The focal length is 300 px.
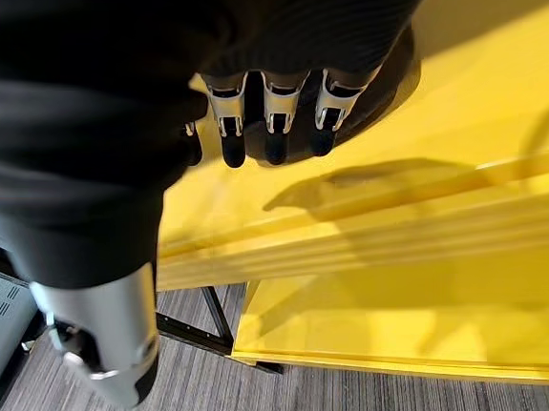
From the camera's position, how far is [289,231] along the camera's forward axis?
7.74 inches

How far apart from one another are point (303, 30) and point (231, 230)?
0.163m

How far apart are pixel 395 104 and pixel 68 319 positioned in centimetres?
20.4

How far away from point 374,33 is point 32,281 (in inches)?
3.91

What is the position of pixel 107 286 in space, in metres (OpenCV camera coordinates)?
(-0.035, 0.017, 0.061)

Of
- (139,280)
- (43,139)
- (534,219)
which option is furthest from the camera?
(534,219)

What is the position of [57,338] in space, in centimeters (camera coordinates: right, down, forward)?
(-4.9, 3.0, 6.5)

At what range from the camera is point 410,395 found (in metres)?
0.667

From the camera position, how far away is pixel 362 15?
0.247ft

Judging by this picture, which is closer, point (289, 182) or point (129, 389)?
point (129, 389)

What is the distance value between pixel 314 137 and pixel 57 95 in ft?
0.425

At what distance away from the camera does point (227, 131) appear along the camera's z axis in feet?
0.547

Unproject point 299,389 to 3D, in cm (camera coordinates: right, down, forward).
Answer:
(6.4, 47.9, 78.0)

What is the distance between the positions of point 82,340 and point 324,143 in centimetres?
13.3

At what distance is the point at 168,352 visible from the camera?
1016 millimetres

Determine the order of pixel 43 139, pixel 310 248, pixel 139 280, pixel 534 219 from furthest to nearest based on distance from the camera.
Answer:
pixel 310 248, pixel 534 219, pixel 139 280, pixel 43 139

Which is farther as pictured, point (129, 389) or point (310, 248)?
point (310, 248)

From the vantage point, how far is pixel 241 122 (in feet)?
0.548

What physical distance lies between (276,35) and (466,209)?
116mm

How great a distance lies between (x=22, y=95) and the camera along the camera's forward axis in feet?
0.143

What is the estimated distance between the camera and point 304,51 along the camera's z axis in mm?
86

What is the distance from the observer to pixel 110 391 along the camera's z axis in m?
0.076

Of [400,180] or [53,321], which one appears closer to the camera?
[53,321]
